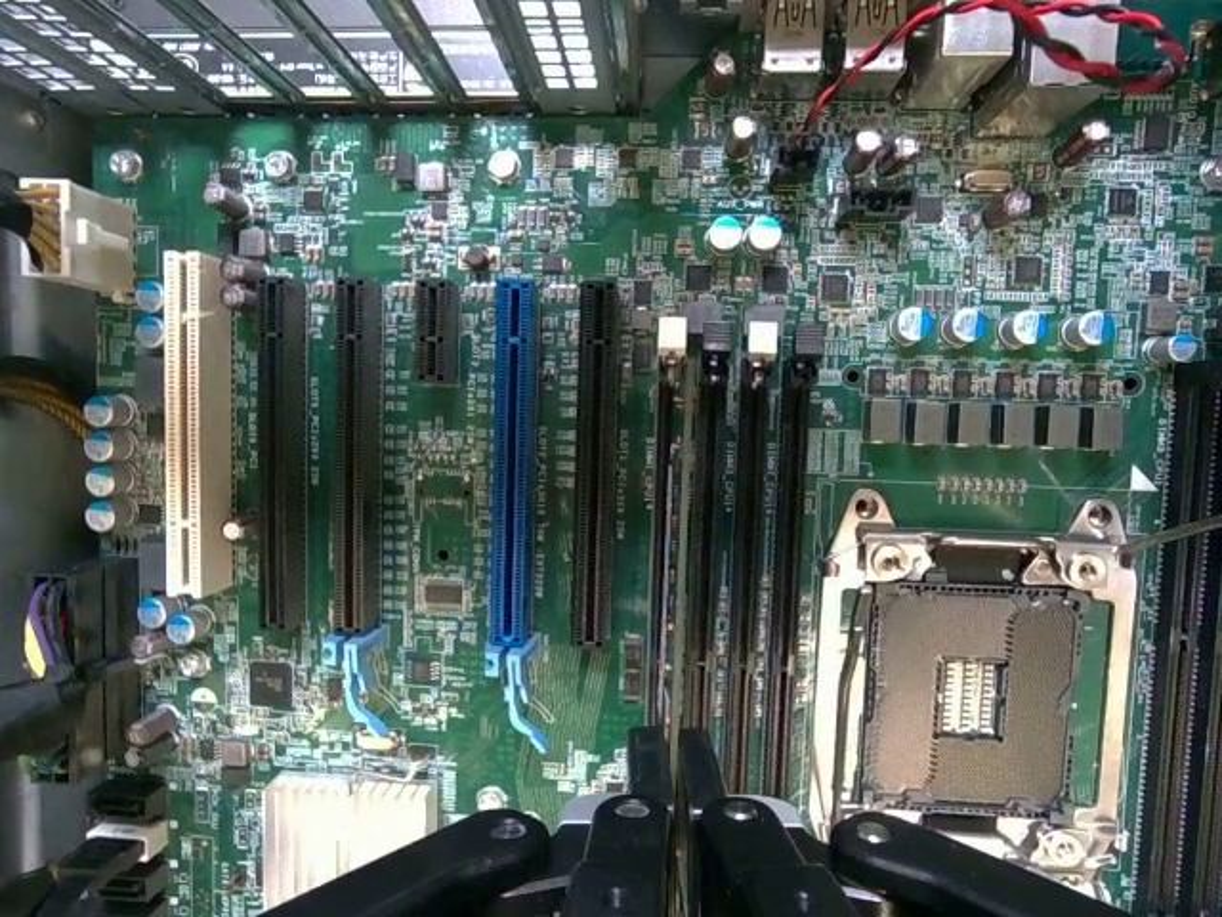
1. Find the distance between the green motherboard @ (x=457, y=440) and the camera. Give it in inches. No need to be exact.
Estimated at 8 inches.
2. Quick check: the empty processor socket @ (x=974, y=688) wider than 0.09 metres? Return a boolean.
false
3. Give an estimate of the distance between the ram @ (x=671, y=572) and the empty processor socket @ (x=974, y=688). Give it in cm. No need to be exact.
Somewhere around 8 centimetres.
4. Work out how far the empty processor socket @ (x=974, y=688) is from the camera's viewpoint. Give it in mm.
Close to 188 millimetres.
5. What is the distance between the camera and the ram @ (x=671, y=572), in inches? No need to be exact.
Estimated at 8 inches.
